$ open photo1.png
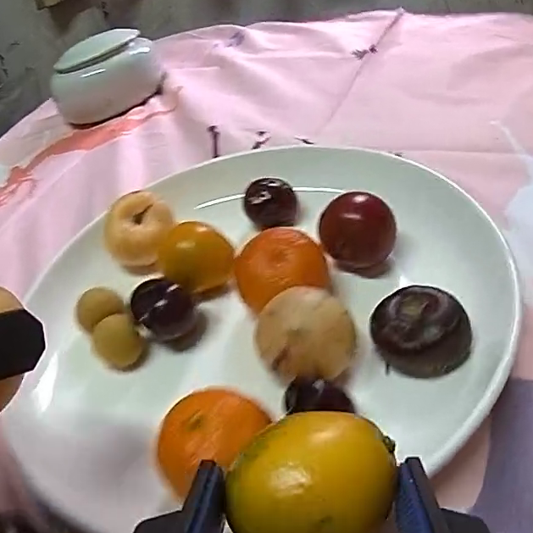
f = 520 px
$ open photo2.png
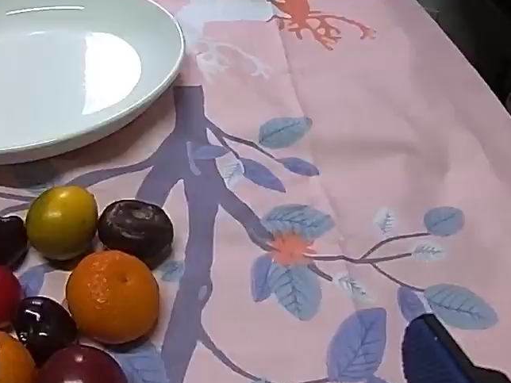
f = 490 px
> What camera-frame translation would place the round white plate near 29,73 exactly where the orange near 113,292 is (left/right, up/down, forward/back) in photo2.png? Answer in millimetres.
103 mm to the right, then 140 mm down, then 166 mm back
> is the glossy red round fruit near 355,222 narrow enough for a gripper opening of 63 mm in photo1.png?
yep
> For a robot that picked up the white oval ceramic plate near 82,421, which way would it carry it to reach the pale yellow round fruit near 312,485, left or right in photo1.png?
right
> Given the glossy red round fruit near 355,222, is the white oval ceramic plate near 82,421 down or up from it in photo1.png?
down
